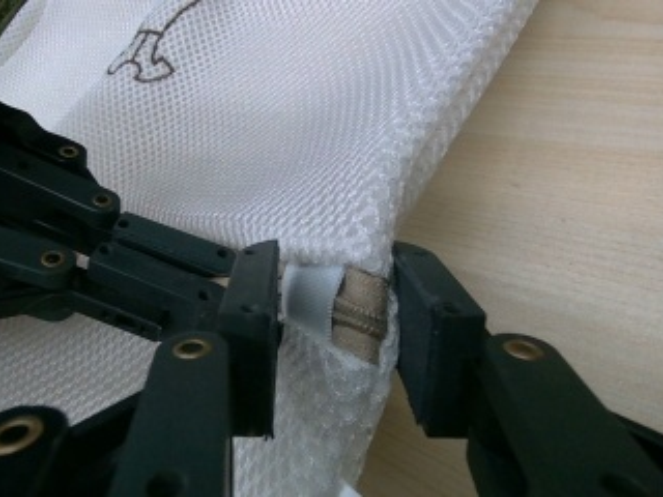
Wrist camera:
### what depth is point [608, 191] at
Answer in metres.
0.137 meters

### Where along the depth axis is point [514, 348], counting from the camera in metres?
0.072 meters

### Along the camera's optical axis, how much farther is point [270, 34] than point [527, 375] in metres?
0.149 meters

